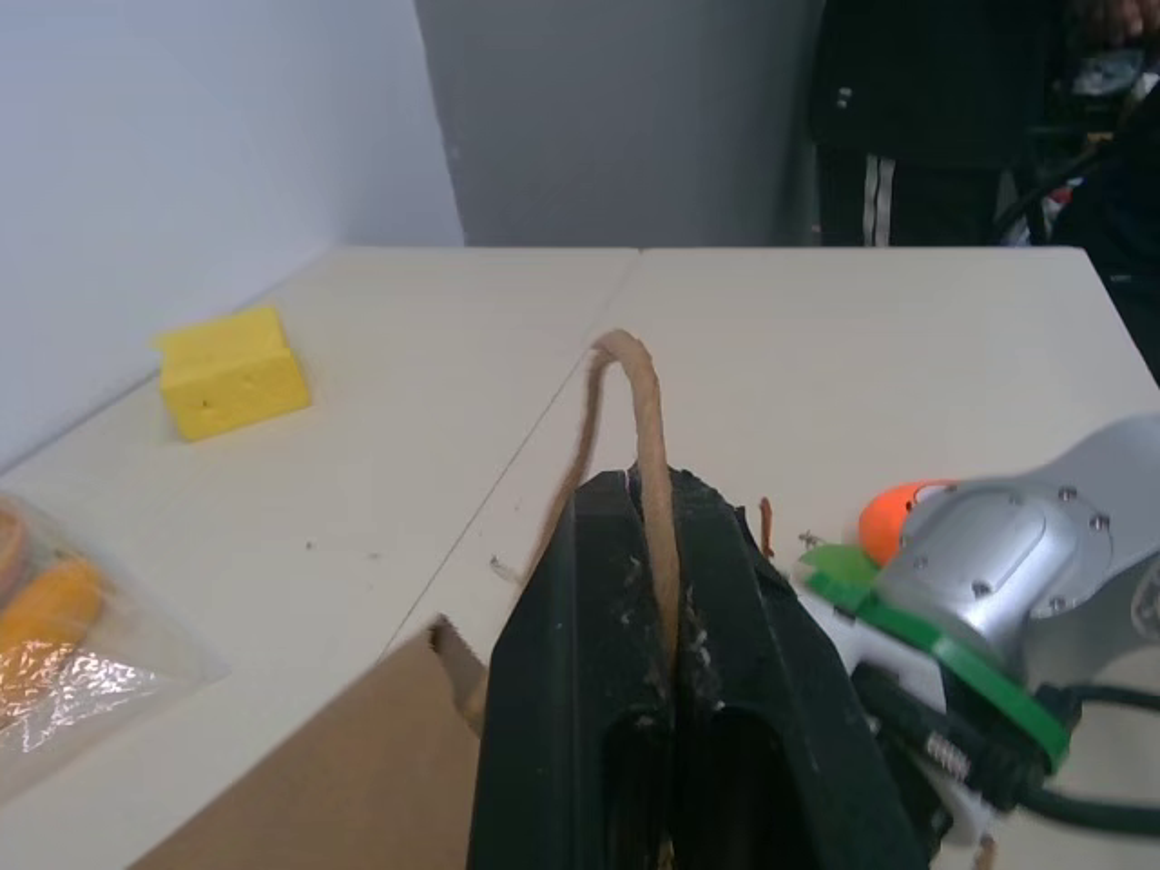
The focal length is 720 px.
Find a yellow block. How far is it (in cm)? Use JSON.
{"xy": [231, 372], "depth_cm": 53.4}
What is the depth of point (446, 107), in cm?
103.7
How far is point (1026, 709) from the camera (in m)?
0.178
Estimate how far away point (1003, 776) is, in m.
0.166
